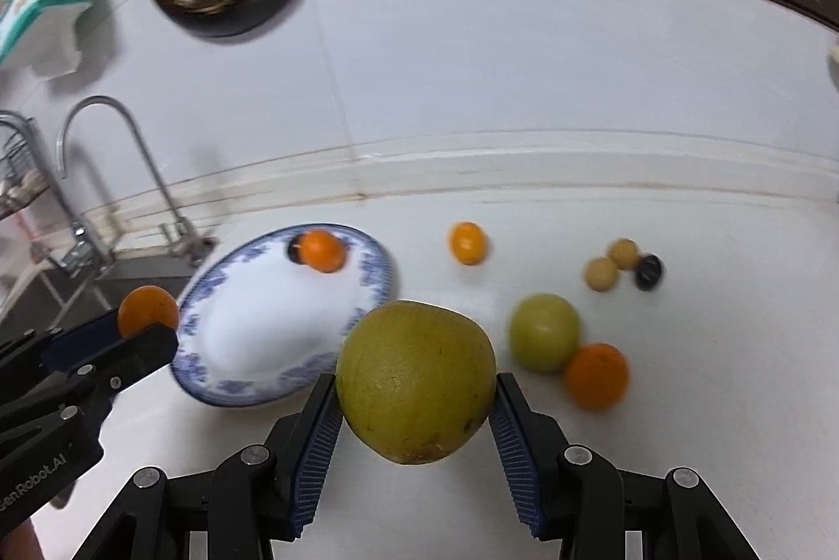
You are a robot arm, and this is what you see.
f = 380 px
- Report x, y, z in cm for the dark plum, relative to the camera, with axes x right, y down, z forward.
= (17.8, -0.6, 25.4)
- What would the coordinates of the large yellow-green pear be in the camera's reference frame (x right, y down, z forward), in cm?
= (0.0, 2.5, 9.2)
